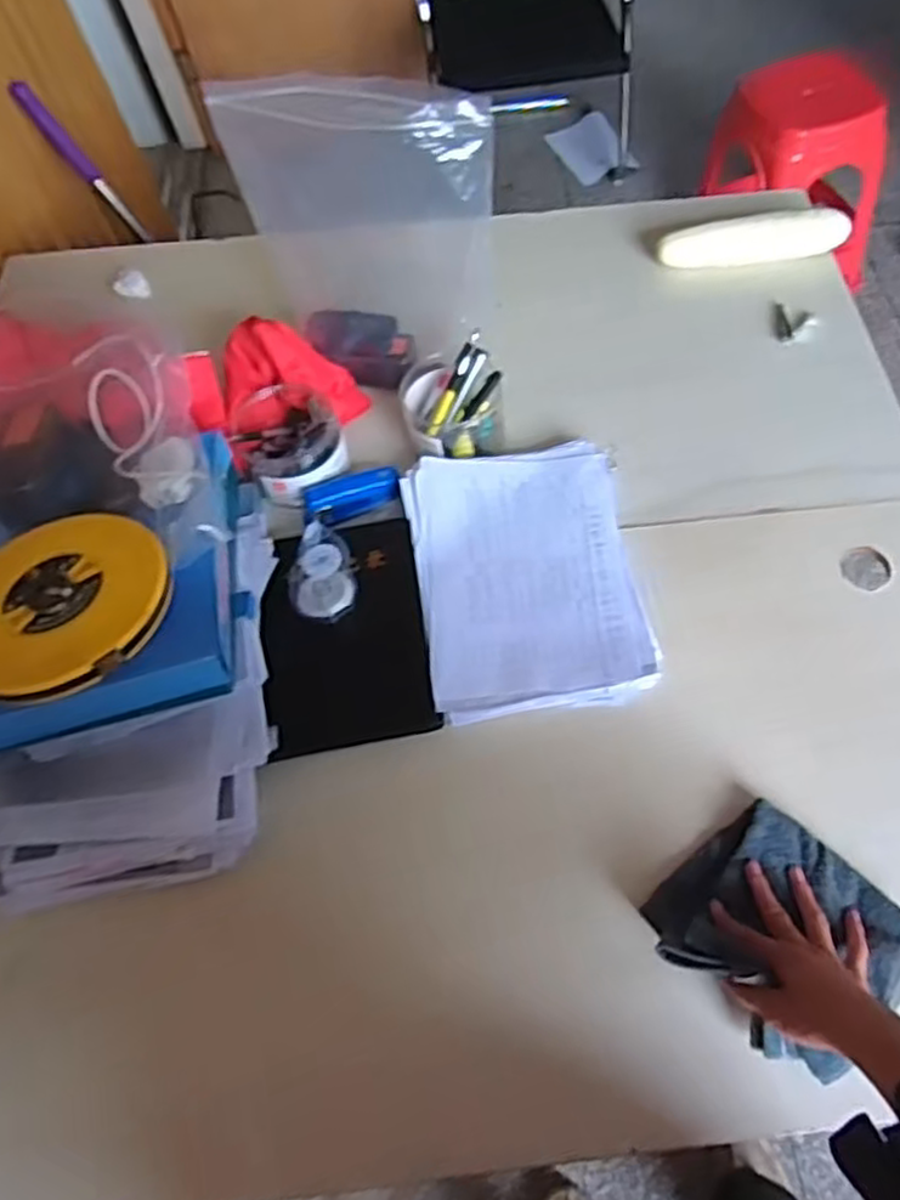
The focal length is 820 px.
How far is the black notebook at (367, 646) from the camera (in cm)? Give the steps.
Opposite edges: (294, 536), (331, 751)
Physical span ~ 22.5 cm
Span in the image = sqrt((331 - 294)**2 + (751 - 536)**2) = 218 px
Depth = focal length * physical span / span in the image = 820 * 22.5 / 218 = 84.6 cm
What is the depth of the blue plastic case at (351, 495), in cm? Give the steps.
Opposite edges: (303, 508), (400, 476)
Physical span ~ 12.0 cm
Span in the image = sqrt((400 - 303)**2 + (508 - 476)**2) = 102 px
Depth = focal length * physical span / span in the image = 820 * 12.0 / 102 = 96.5 cm
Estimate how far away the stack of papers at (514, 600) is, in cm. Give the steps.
Opposite edges: (512, 455), (552, 707)
Physical span ~ 27.6 cm
Span in the image = sqrt((552 - 512)**2 + (707 - 455)**2) = 255 px
Depth = focal length * physical span / span in the image = 820 * 27.6 / 255 = 88.8 cm
